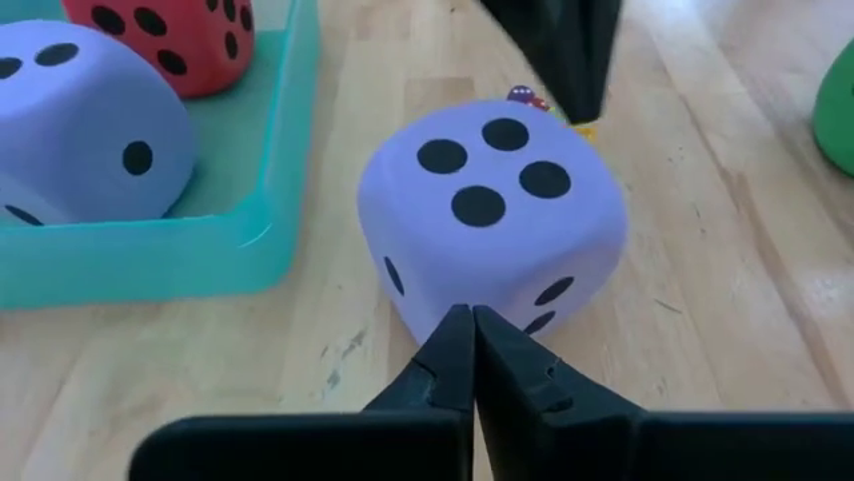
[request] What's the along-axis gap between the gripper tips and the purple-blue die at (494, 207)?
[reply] Approx. 3.6 cm.
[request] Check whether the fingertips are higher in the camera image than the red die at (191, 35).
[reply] Nope.
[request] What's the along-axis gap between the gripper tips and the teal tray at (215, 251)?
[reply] Approx. 7.2 cm.
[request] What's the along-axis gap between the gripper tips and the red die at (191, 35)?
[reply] Approx. 18.7 cm.
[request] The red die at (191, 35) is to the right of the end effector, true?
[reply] Nope
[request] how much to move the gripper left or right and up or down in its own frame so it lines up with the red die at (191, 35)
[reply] Left by 15.4 cm; up by 8.6 cm.
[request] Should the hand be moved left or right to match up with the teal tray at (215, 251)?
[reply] left
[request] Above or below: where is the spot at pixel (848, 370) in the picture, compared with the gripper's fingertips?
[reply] Below.
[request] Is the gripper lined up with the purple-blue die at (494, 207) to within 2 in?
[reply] Yep
